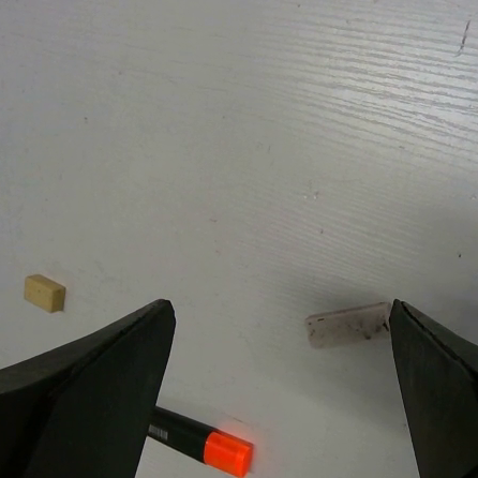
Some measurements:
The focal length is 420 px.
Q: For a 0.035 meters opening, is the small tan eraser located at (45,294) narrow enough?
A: yes
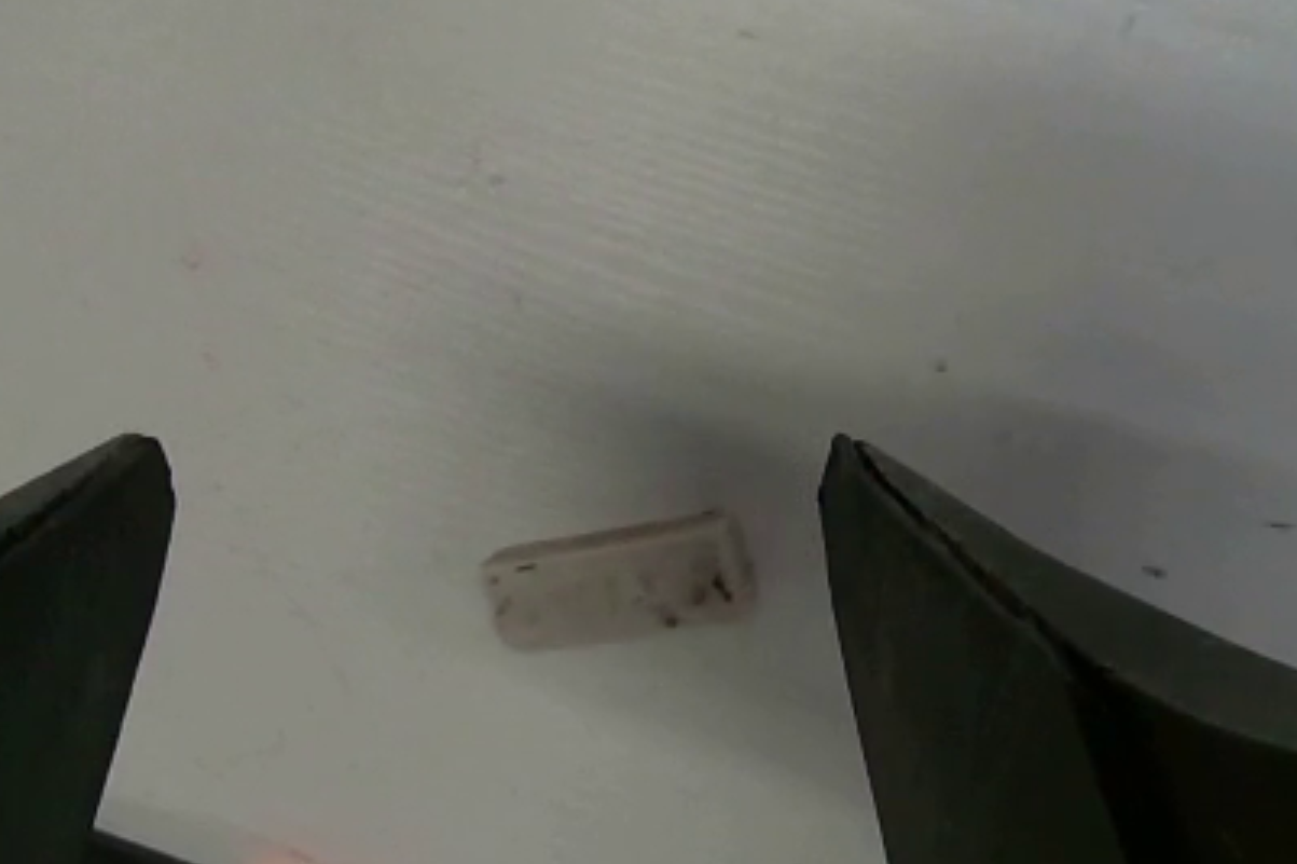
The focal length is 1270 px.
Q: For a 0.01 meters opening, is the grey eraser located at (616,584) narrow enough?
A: no
